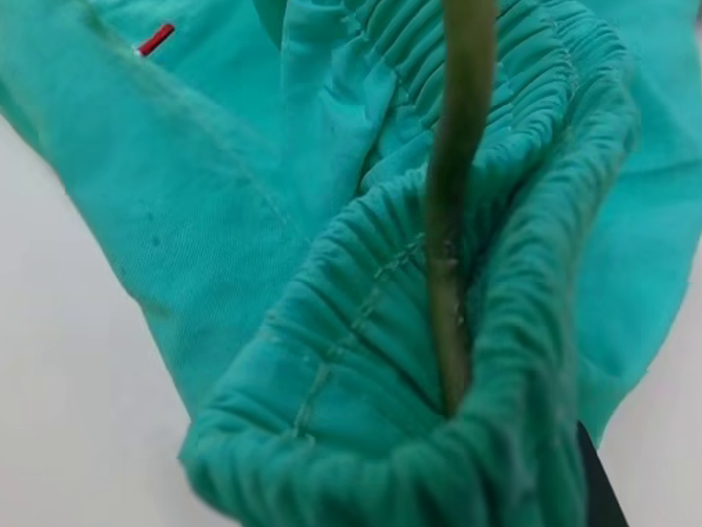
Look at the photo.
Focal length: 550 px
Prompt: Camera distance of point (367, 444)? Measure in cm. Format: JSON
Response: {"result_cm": 6.8}

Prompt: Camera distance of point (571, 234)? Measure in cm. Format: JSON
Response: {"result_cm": 7.1}

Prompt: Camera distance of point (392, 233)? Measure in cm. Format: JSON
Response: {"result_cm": 7.2}

